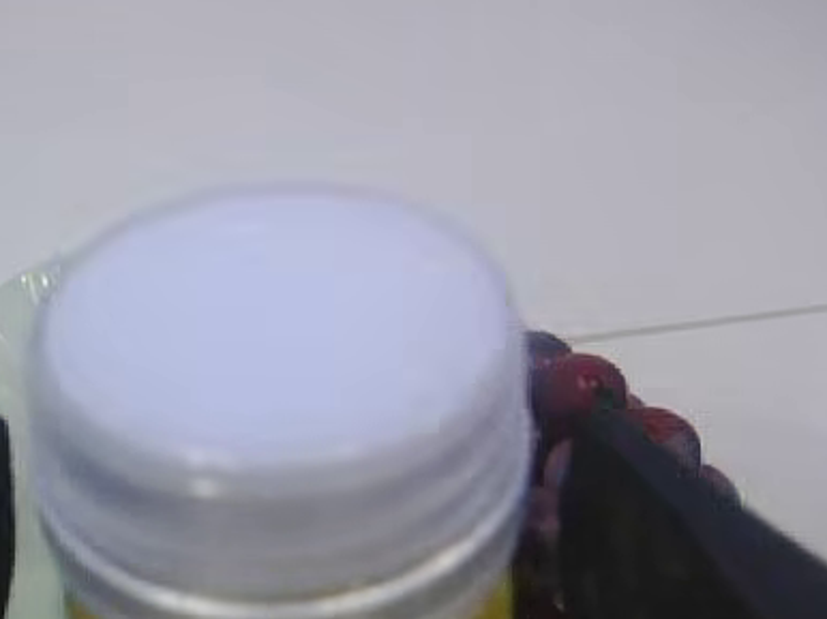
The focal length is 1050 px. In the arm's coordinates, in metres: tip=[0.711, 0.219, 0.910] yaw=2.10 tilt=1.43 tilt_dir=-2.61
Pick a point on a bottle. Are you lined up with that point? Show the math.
Bottle: pixel (281, 431)
Where the gripper would land if lowered vertically: (291, 512)
Error right in the image ≈ -0.001 m
Error up in the image ≈ -0.031 m (measured parallel to the ground, though from here the point appears above the landing spot)
Image right, in the arm's axes = (cos(yaw), sin(yaw)) = (cos(2.10), sin(2.10)) = (-0.505, 0.863)
Image up, in the arm's axes = (-sin(yaw), cos(yaw)) = (-0.863, -0.505)
Move = error right * image right + error up * image up = -0.001 * (-0.505, 0.863) + (-0.031) * (-0.863, -0.505) = (0.027, 0.015) m
Goal = tip + move = (0.711, 0.219) + (0.027, 0.015) = (0.738, 0.234) m
Distance to move = sqrt(0.027^2 + 0.015^2) = 0.031 m
Lined up (within 0.02 m)? 0.031 >= 0.02, so no
